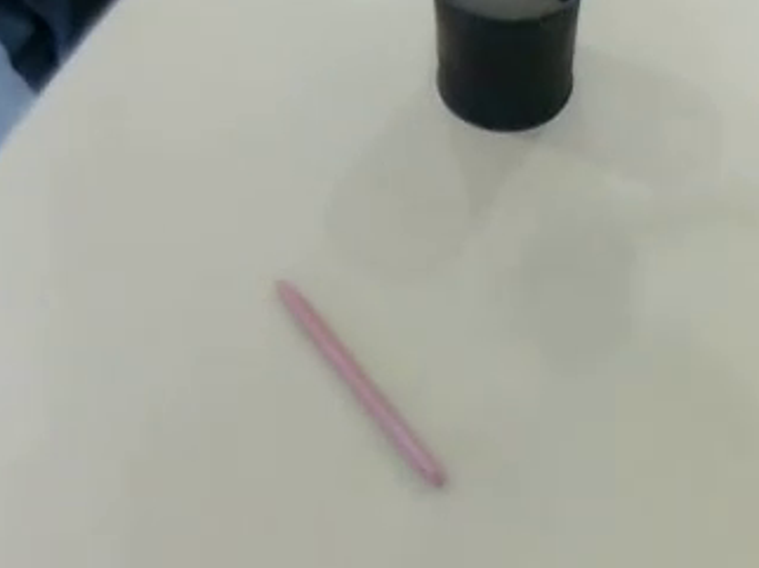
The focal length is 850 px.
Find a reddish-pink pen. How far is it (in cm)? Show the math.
Location: (309, 319)
Edge pixels: (279, 284), (441, 484)
Size in pixels = sqrt((441 - 279)**2 + (484 - 284)**2) = 257 px
Real size ~ 14.2 cm
Distance = focal length * real size / size in pixels = 850 * 14.2 / 257 = 47.0 cm
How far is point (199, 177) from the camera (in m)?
0.489
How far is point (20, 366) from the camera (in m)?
0.464
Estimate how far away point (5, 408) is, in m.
0.457
